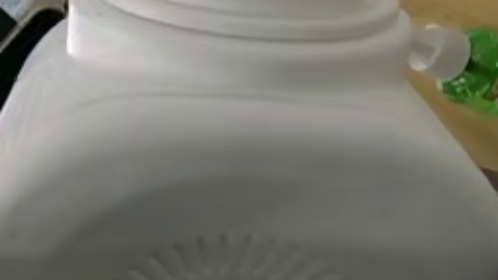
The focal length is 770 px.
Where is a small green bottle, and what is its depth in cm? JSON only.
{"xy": [481, 69], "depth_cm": 39.1}
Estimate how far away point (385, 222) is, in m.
0.070
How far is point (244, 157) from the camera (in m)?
0.068
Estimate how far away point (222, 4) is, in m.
0.072
